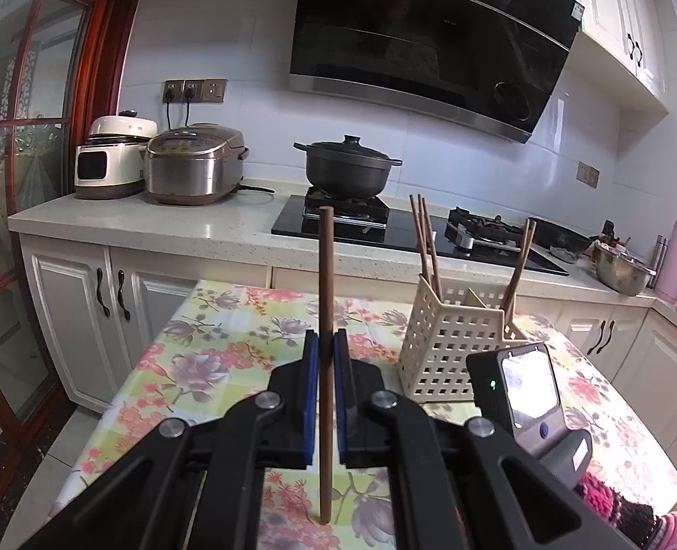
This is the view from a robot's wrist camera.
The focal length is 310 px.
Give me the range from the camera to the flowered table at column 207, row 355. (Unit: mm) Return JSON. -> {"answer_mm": 393}
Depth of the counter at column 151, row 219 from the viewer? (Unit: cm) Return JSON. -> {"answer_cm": 60.5}
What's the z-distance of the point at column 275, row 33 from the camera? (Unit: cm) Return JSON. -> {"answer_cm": 85.2}
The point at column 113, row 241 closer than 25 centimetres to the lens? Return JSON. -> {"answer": false}
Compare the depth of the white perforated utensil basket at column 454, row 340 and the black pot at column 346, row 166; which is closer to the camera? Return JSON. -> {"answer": "white perforated utensil basket"}
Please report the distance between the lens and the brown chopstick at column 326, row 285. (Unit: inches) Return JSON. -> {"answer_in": 5.0}
